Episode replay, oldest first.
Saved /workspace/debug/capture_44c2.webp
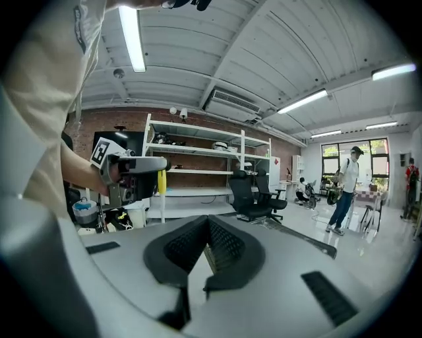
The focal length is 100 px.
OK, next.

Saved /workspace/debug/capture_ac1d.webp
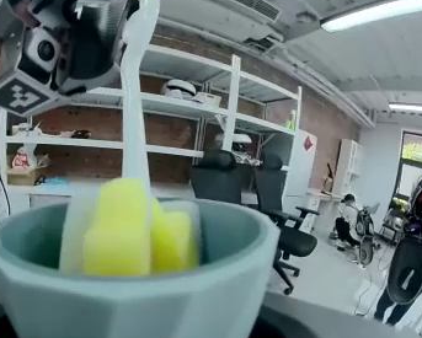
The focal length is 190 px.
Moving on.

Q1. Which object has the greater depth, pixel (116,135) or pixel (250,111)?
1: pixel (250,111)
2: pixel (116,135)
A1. 1

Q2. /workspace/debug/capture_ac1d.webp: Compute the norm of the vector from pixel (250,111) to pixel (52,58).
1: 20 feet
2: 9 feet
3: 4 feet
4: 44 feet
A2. 2

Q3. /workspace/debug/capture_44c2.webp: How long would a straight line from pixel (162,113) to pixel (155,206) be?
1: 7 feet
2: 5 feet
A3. 1

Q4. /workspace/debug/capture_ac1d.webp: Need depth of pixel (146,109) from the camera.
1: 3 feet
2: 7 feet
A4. 2

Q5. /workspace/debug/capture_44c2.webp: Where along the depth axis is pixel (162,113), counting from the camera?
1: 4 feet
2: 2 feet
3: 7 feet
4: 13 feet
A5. 3

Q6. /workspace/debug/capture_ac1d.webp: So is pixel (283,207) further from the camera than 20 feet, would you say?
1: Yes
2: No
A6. 2

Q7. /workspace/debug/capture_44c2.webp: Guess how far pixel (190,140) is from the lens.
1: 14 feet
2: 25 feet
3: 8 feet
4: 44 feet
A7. 3

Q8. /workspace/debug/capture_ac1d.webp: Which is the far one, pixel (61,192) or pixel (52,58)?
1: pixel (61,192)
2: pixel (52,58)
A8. 1

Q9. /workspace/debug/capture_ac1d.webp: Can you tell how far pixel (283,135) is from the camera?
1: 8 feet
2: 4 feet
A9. 1

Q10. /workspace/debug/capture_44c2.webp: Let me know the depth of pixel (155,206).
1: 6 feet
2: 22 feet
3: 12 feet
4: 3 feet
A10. 1

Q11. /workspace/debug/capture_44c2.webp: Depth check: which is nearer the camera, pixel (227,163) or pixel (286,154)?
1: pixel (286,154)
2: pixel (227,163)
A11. 2

